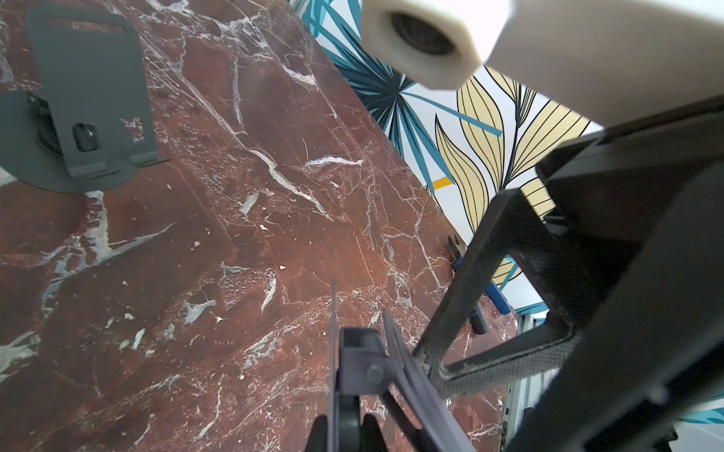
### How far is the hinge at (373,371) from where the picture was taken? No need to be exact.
8 centimetres

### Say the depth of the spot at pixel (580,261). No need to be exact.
12 centimetres

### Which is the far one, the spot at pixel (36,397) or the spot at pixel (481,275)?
The spot at pixel (36,397)

